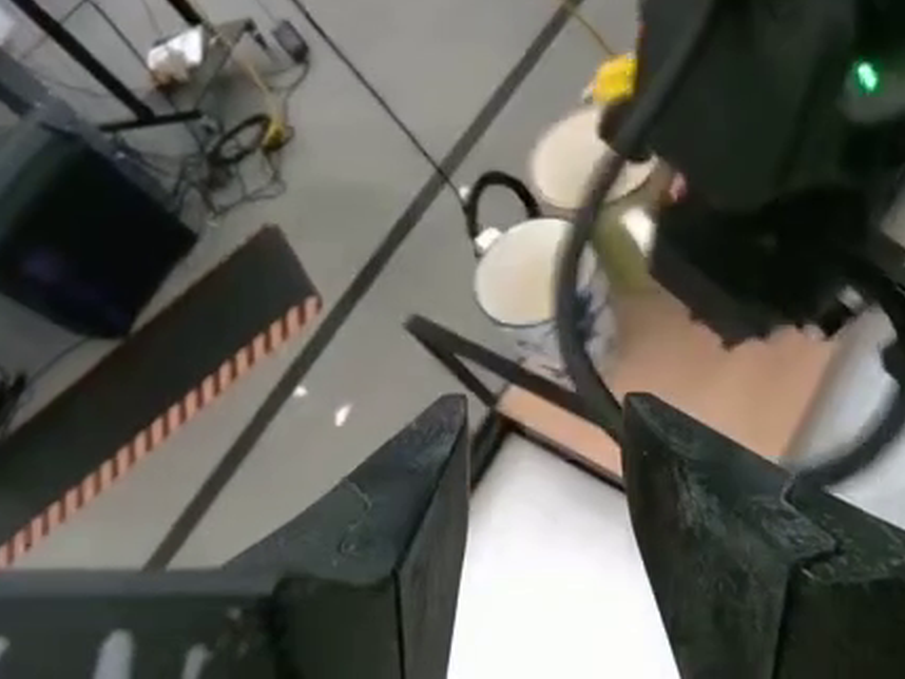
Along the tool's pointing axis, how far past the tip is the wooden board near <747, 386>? 31.2 centimeters
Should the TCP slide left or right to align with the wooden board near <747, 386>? right
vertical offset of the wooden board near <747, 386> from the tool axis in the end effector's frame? 15.0 centimeters down
